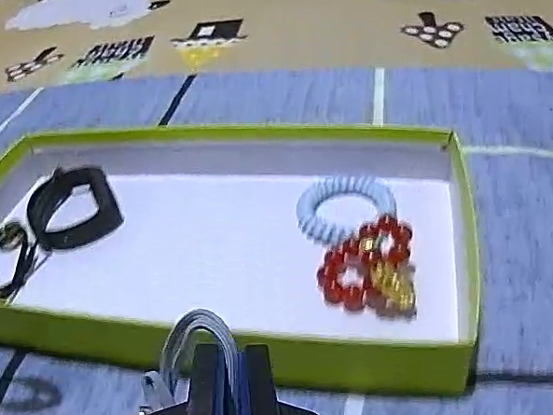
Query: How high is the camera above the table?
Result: 19.1 cm
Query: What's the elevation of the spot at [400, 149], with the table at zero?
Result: 1.8 cm
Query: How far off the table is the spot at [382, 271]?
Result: 2.0 cm
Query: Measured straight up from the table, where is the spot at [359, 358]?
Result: 2.1 cm
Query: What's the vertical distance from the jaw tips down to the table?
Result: 8.5 cm
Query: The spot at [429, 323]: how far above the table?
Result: 0.0 cm
